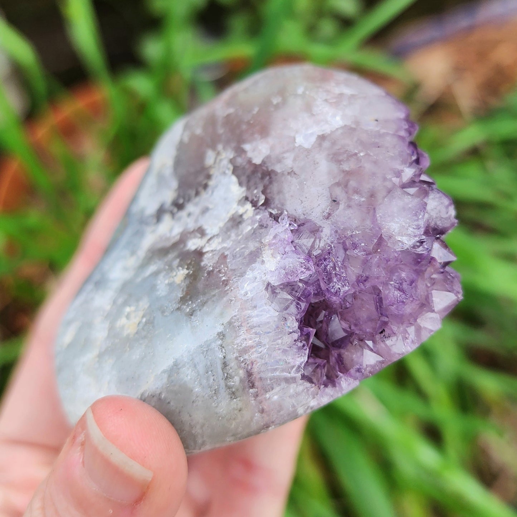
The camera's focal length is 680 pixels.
what is distance of the mineral specimen to the camera
No need to be exact. Tell me briefly.
Roughly 106 mm from the viewpoint.
Camera-to-point at (395, 140) range? No need to be exact. Tell me briefly.
110 mm from the camera.
Distance from the mineral specimen at (267, 261) to the point at (200, 238)? No need to be exact. Tell me briefly.
16 mm
How far does the camera sit from the point at (200, 238)? No need to be exact. Tell me briefly.
117 mm.
How far from the camera would you say the point at (404, 141) is? No need to be exact. Tell me briefly.
111 mm, roughly.
